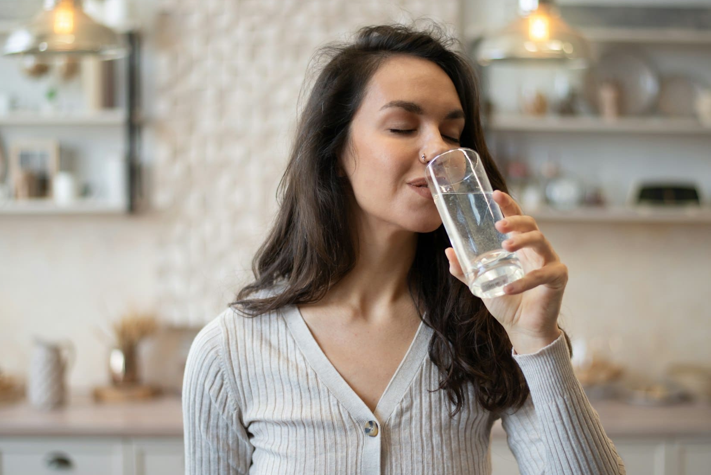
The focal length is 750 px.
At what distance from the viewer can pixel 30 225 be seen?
3271mm

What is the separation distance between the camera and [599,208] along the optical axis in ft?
9.98

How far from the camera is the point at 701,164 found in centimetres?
324

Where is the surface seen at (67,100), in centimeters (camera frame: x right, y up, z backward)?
(-123, 58, -323)

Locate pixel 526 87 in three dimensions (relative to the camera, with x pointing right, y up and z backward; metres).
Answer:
(0.74, 0.64, -3.21)

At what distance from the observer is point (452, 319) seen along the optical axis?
1.32 metres

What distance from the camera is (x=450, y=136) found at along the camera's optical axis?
4.08 feet

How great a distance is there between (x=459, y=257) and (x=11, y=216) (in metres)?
2.74

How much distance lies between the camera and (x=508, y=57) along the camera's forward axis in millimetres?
2121

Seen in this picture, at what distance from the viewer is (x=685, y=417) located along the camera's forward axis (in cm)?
280

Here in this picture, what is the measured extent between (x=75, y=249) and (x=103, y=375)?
0.56 metres

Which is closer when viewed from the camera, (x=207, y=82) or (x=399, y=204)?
(x=399, y=204)

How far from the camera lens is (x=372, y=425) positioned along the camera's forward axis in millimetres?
1227

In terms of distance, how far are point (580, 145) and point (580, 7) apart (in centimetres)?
58

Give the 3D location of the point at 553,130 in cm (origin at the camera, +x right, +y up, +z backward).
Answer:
(84, 46, -318)

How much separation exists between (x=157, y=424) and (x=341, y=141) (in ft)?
5.70

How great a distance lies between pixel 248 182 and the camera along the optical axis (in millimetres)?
3147

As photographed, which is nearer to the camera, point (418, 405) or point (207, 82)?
point (418, 405)

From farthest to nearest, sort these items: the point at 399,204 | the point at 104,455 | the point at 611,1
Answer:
the point at 611,1 → the point at 104,455 → the point at 399,204

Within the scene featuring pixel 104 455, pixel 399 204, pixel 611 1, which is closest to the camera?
pixel 399 204

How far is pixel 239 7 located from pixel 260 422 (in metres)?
2.26

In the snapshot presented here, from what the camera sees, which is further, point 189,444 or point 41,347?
point 41,347

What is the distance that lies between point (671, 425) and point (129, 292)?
88.1 inches
